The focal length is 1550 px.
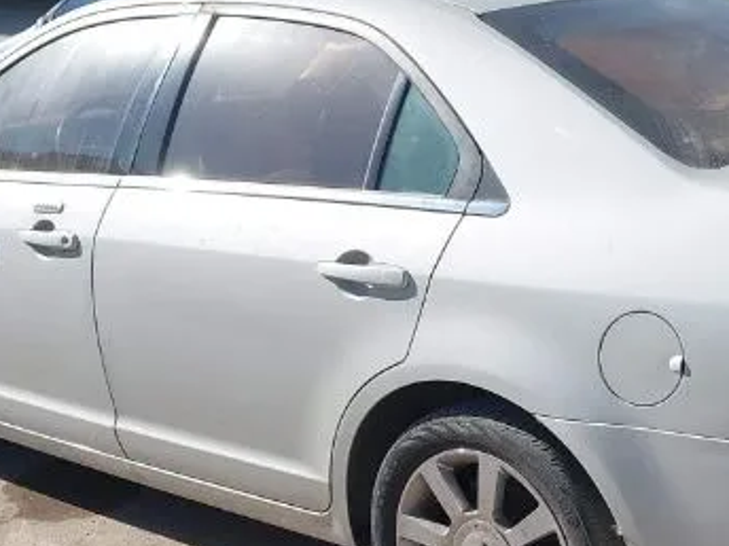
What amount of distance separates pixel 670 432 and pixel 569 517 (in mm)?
343

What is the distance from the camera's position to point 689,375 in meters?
3.02

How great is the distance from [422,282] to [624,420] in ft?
1.99

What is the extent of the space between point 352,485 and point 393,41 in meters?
1.09

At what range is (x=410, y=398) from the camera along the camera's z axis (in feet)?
11.9

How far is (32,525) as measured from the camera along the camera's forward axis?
4915mm

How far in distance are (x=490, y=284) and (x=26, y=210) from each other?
5.70 ft

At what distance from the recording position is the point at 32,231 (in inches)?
177

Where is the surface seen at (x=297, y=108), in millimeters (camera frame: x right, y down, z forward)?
(-164, -411, 3969)

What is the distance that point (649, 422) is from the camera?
308 cm

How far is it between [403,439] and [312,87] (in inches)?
37.5

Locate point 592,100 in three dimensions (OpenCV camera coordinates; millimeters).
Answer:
(505, -382, 3430)

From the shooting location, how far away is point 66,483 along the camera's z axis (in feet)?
17.4

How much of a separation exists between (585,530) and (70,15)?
7.75ft

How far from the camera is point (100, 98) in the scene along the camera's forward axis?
4512mm

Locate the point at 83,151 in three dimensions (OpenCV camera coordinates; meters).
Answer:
(-0.79, -0.34, 4.50)

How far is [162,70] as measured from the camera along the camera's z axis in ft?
14.2

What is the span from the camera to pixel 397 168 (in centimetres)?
368
